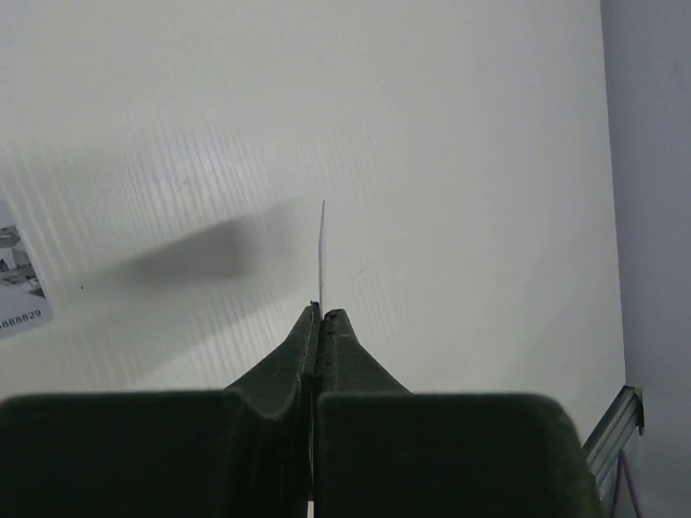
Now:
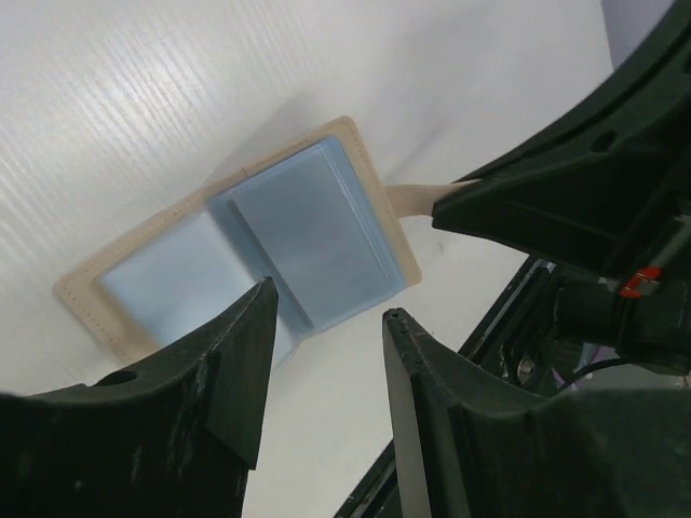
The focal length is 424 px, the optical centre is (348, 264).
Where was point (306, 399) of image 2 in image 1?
out of view
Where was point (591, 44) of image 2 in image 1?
[610, 324]
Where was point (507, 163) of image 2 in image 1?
moved
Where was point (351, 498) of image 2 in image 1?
out of view
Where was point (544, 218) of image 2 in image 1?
out of view
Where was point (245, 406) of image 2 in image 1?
on the gripper
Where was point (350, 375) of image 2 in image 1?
out of view
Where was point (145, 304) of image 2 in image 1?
out of view
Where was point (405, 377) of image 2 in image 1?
on the gripper
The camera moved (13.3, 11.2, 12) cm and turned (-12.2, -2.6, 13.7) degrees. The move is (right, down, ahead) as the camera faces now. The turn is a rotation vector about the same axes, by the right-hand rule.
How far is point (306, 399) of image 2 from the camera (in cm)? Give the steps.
In image 1: out of view, so can't triangulate
Depth by eye ≈ 25.6 cm
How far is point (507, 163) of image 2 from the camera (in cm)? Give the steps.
In image 1: it moved, so can't triangulate
Depth by eye ≈ 18.3 cm
